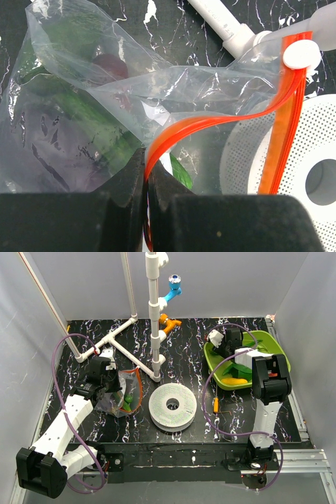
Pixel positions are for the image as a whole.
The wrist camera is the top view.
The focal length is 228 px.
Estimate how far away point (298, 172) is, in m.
0.244
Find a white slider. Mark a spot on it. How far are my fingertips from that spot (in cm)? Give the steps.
Where the fingertips would meet: at (145, 155), depth ≈ 14.9 cm
White slider: at (301, 54), depth ≈ 12.0 cm
Ahead = object depth - fingertip depth = 12.0 - 14.9 = -2.9 cm
Right of the fingertips ≈ 8.4 cm
Down from the fingertips ≈ -5.7 cm
Distance = √(ahead² + right² + down²) = √((-2.9)² + 8.4² + (-5.7)²) = 10.6 cm
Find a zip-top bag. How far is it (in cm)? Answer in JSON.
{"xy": [57, 131], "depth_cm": 25.3}
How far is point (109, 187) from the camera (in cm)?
8.4
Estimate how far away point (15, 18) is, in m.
0.244
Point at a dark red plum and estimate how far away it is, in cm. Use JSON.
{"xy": [110, 65], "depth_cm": 25.1}
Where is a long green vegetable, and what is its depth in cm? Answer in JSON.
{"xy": [94, 126], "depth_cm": 25.1}
